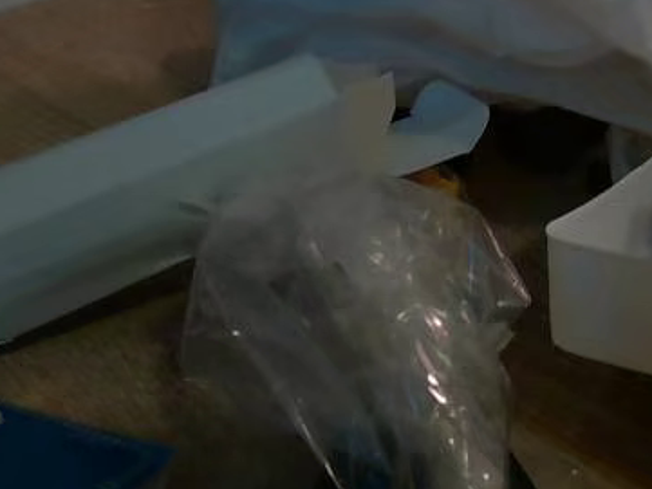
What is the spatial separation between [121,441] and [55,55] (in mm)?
206

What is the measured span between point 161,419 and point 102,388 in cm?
1.5

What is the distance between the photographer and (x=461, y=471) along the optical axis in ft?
0.24

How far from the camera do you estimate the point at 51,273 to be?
132 mm

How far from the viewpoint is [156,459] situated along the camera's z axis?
0.10 metres

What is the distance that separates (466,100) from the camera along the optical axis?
17.0cm

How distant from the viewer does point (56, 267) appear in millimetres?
132

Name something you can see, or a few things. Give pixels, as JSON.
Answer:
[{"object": "crumpled clear wrapper", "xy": [363, 329]}]

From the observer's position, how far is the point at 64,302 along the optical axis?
0.447 feet

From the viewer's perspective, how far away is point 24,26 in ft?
0.91

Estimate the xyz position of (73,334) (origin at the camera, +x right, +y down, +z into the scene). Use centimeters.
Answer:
(-5.0, 1.8, 14.7)

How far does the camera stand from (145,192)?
135 millimetres

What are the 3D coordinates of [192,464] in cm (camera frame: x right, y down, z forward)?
(-1.9, 3.2, 10.6)

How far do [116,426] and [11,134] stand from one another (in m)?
0.14

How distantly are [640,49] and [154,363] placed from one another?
0.11m
